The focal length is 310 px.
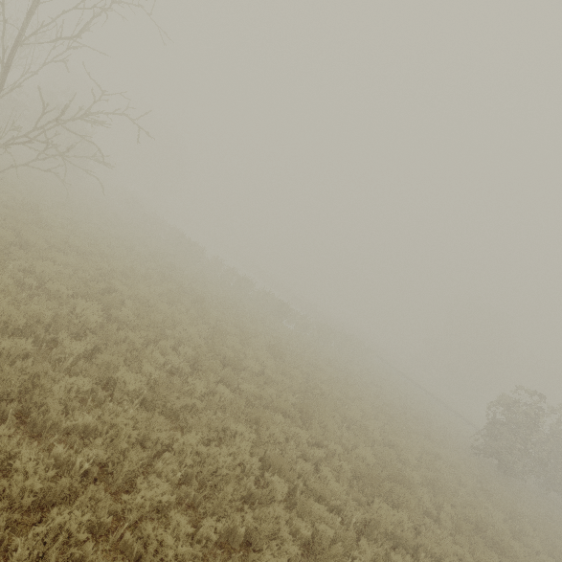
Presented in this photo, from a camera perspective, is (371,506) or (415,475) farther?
(415,475)

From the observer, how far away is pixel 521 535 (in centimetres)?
1116

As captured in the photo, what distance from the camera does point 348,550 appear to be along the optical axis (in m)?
5.68

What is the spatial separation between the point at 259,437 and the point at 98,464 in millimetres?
4034

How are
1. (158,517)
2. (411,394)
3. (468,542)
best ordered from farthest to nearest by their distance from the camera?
(411,394) → (468,542) → (158,517)

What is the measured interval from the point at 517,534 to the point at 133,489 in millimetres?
14072

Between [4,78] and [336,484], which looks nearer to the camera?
[336,484]

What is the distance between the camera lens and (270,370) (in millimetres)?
12195

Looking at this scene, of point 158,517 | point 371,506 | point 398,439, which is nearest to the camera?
point 158,517

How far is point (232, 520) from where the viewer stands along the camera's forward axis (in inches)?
192

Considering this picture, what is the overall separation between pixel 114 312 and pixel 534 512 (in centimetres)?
2106

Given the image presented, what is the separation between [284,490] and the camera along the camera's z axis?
5.89 m

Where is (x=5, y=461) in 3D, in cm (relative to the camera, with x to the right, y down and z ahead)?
(-336, 221, 365)

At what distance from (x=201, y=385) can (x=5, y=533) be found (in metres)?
4.40

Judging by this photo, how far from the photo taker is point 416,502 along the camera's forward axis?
29.2ft

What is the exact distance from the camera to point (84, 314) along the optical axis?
7349 mm

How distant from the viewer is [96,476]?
4.50 meters

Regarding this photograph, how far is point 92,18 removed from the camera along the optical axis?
10245 millimetres

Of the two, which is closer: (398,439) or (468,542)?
(468,542)

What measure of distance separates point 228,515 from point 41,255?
30.1 feet

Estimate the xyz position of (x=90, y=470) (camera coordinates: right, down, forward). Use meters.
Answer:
(-2.70, 2.68, 4.26)

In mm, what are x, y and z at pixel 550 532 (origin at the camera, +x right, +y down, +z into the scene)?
(11868, 11101, 13726)
